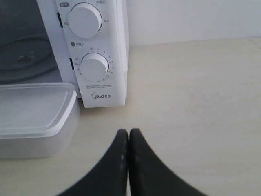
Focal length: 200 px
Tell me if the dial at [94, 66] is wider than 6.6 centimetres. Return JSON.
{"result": false}
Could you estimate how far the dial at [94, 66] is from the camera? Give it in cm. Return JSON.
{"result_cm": 32.6}
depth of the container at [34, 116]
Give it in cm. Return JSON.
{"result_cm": 31.2}
